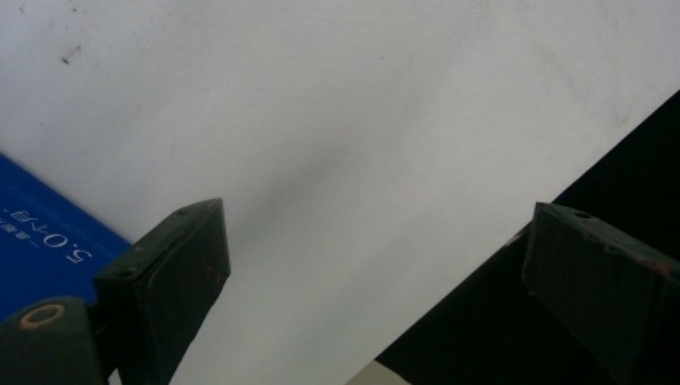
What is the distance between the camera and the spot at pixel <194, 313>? I'd estimate 8.0 centimetres.
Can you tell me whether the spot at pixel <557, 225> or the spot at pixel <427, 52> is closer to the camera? The spot at pixel <557, 225>, it seems.
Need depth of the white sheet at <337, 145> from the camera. 20.7 centimetres from the camera.
